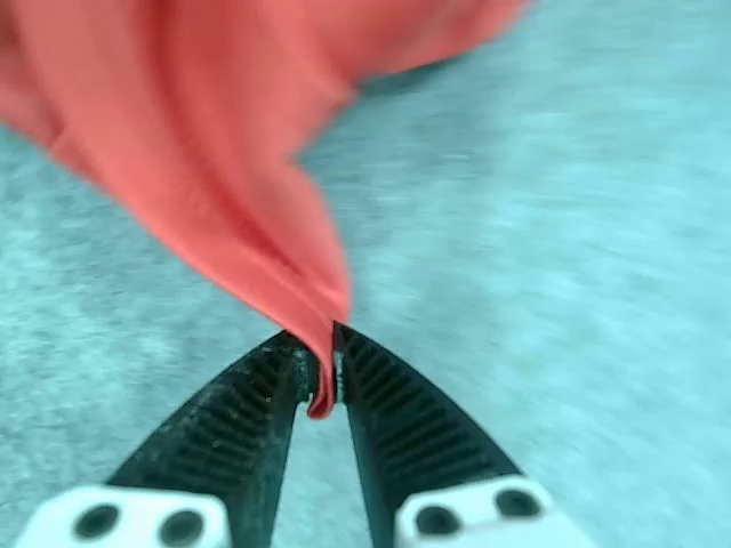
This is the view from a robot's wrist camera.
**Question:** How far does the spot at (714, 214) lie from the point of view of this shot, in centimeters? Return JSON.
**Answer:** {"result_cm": 20.4}

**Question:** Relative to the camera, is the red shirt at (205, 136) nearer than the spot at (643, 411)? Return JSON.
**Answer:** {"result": true}

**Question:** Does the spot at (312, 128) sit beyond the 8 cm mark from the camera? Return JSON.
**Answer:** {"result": true}

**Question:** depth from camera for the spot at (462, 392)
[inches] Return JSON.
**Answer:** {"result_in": 7.9}

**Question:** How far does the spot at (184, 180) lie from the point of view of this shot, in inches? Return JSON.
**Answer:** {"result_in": 5.2}

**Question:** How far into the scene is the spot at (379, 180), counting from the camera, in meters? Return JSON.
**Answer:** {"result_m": 0.160}

